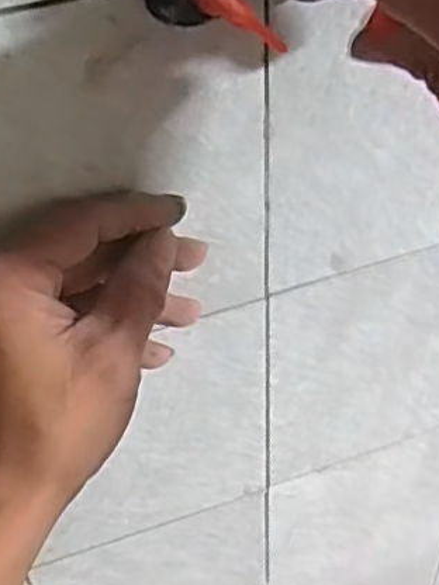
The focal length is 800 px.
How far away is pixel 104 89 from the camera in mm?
290

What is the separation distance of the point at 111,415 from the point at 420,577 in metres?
0.449

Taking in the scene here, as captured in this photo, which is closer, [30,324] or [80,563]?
[30,324]

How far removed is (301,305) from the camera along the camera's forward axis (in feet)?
1.291

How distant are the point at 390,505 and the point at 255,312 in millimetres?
235

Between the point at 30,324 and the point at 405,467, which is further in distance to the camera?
the point at 405,467

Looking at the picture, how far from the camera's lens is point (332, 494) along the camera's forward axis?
51.2 centimetres

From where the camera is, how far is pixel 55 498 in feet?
0.900

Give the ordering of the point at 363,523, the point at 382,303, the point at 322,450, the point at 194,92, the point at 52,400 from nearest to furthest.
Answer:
1. the point at 52,400
2. the point at 194,92
3. the point at 382,303
4. the point at 322,450
5. the point at 363,523

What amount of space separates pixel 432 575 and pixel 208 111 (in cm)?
47.8

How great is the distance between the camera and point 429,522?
585 mm

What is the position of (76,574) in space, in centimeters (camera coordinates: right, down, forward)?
(-8.5, 16.9, 46.1)

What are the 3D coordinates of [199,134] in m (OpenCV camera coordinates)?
(-0.008, -0.060, 0.315)

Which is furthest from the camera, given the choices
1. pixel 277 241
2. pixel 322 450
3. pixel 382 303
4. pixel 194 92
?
pixel 322 450

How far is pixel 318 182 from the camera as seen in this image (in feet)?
1.155

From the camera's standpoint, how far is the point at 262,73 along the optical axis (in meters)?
0.312

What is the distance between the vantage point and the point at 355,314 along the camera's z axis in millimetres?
414

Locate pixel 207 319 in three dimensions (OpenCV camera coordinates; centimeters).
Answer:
(-0.6, 1.3, 37.6)

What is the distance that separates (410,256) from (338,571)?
0.281 metres

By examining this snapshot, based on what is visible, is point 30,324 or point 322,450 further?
point 322,450

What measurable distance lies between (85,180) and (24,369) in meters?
0.081

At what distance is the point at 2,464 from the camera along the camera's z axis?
0.268 meters

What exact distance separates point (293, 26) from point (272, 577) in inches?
15.01
